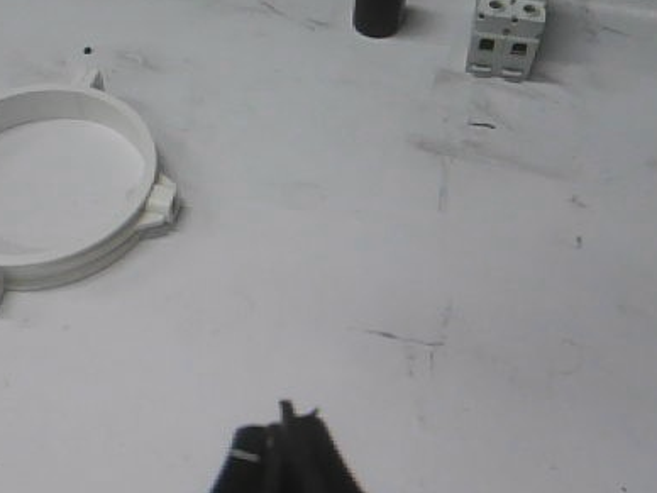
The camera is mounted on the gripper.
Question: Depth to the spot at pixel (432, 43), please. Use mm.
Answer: 505 mm

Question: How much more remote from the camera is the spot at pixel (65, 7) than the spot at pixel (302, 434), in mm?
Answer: 408 mm

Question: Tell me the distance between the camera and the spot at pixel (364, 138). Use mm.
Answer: 458 mm

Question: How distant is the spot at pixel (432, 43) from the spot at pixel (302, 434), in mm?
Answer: 428 mm

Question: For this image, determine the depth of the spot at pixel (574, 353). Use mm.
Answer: 382 mm

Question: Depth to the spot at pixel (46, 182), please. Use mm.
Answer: 431 mm

